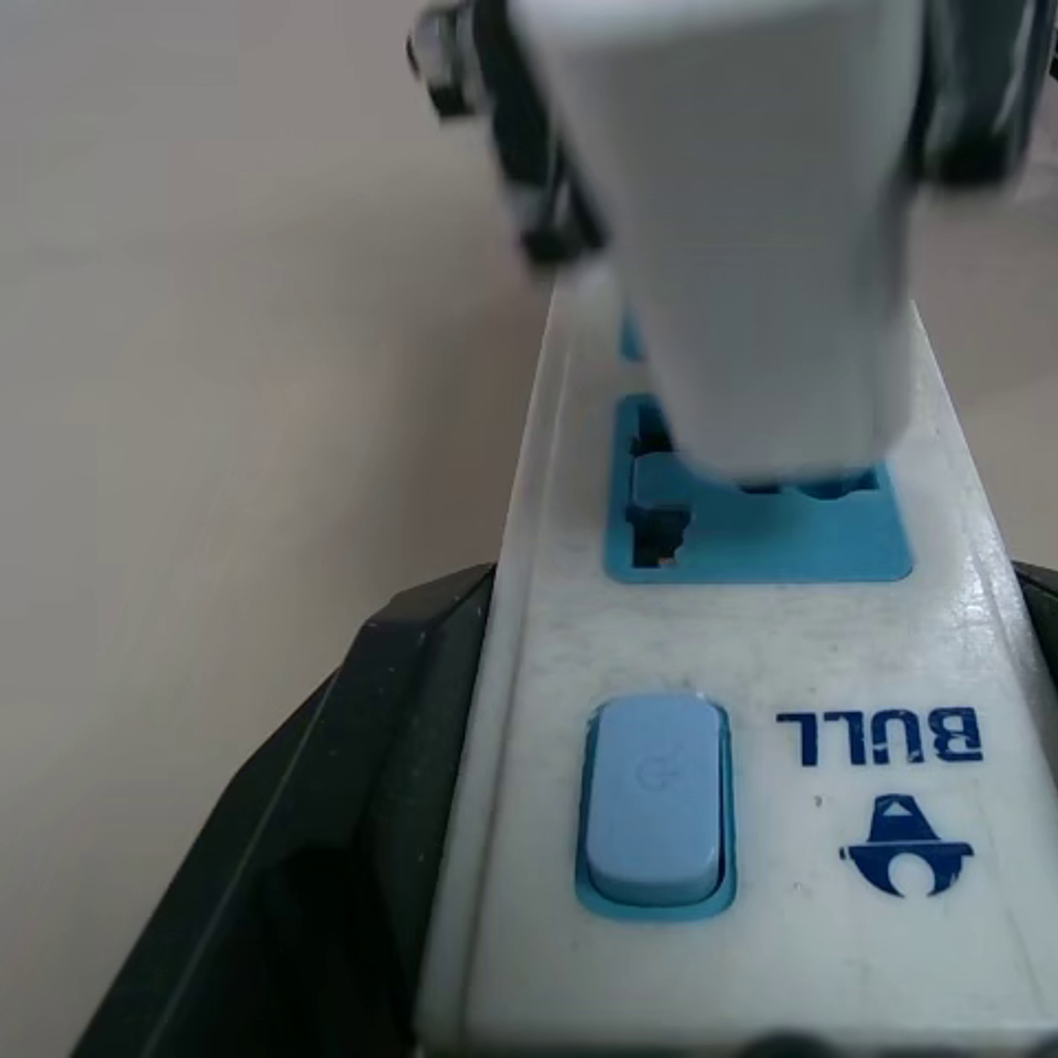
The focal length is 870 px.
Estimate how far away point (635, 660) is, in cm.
8.4
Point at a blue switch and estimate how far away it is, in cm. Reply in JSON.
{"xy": [653, 843], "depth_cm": 6.9}
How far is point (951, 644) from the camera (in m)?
0.08
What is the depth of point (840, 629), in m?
0.09
